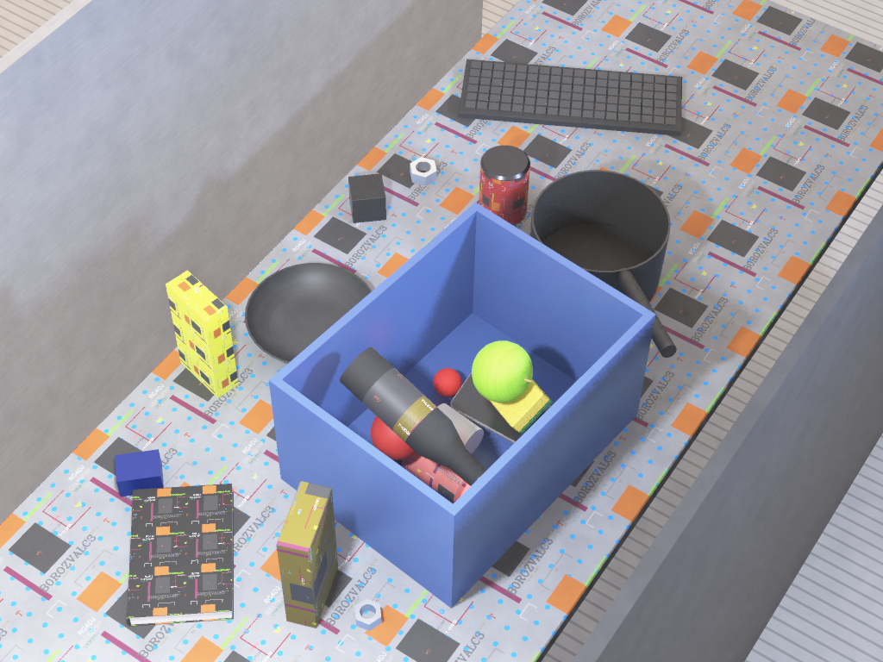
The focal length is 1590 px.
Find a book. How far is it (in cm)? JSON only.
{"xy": [181, 555], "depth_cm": 203.0}
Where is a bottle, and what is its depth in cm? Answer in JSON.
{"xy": [410, 414], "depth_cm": 197.0}
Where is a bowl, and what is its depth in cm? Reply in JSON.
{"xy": [300, 306], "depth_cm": 231.4}
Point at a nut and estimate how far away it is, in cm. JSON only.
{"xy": [367, 607], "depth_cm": 200.1}
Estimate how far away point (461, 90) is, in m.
2.610
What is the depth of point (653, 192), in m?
2.312
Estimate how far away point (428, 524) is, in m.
1.902
